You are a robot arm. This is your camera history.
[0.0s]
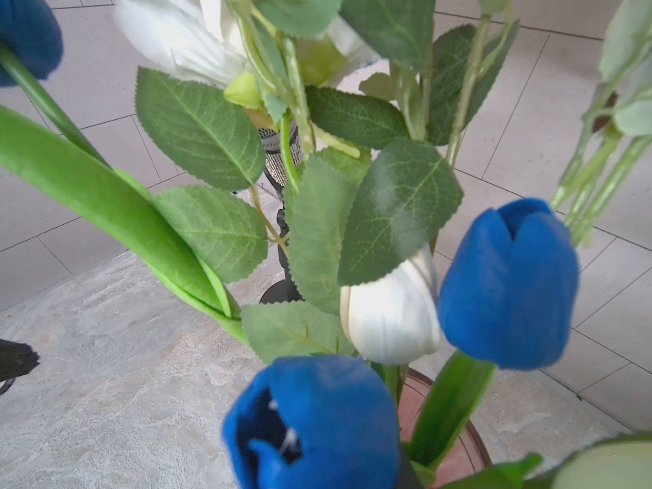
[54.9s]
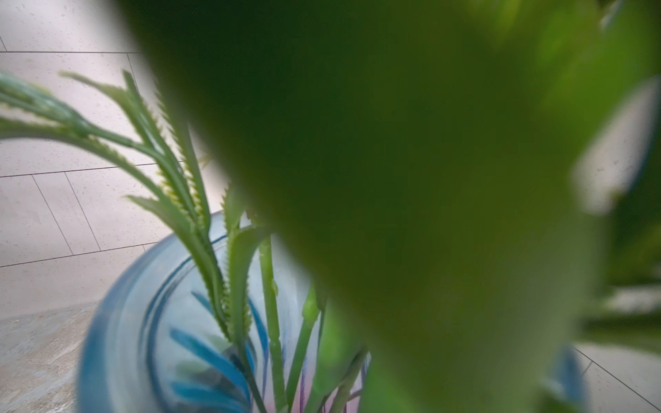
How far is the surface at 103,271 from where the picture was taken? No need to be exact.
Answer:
I'd say 0.37 metres.
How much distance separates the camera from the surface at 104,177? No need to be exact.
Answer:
Estimated at 0.34 metres.
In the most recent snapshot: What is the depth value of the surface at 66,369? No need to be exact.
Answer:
Close to 0.29 metres.
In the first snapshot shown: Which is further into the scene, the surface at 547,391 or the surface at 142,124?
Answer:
That's the surface at 547,391.
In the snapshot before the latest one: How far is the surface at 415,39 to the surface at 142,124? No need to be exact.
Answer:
My estimate is 0.10 metres.
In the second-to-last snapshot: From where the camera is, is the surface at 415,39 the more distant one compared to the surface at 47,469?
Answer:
No
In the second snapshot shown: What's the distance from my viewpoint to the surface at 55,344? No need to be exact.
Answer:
That's 0.32 metres.
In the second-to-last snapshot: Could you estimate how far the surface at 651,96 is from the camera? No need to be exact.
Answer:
About 0.07 metres from the camera.
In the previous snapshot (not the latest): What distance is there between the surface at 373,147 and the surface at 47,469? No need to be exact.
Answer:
About 0.46 metres apart.
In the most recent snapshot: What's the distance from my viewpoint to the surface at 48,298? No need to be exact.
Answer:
Close to 0.36 metres.
